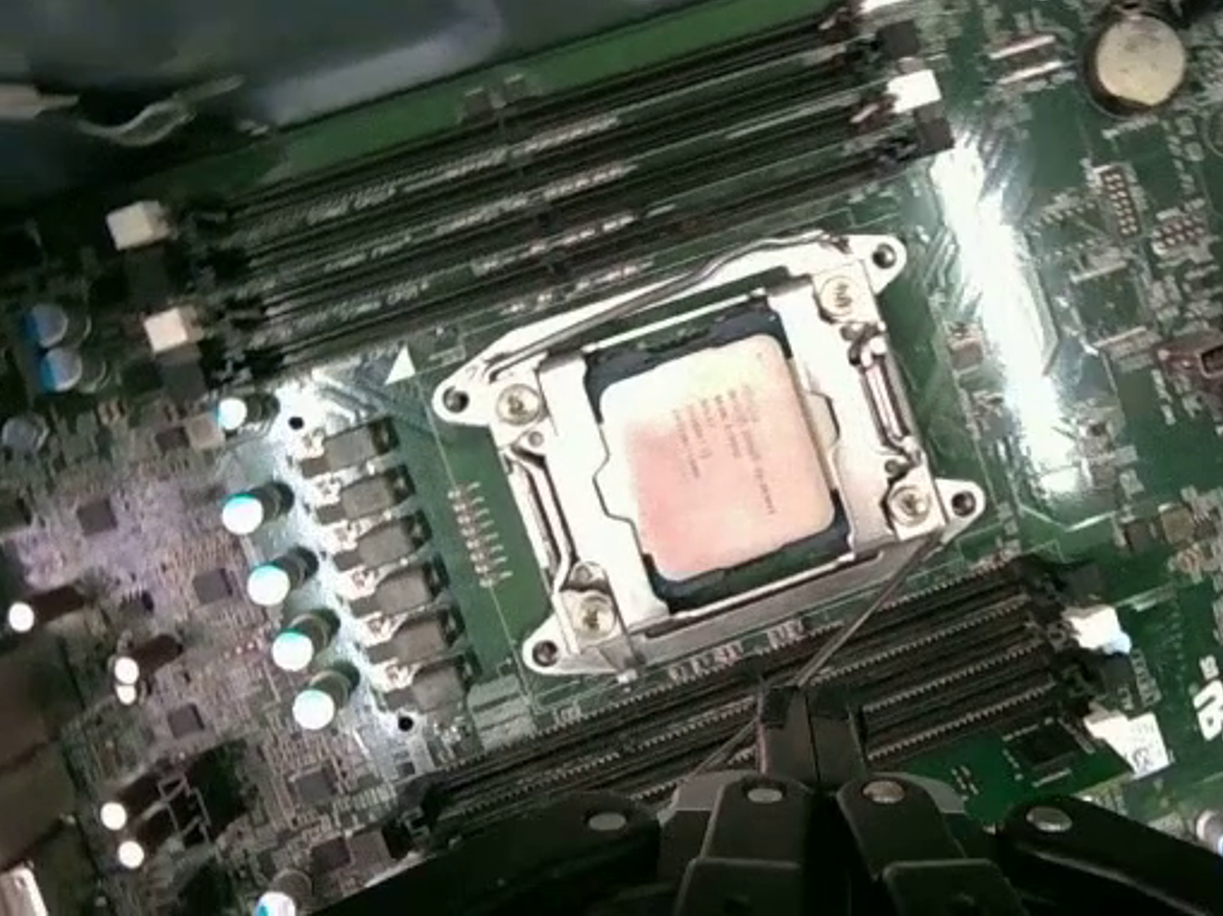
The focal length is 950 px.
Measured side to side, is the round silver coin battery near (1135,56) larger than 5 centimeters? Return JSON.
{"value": false}

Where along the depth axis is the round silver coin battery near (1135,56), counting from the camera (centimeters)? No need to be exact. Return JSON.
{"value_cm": 20}

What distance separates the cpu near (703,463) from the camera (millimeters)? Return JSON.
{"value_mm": 195}

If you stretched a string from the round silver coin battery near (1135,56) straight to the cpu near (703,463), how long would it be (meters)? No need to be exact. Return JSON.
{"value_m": 0.13}

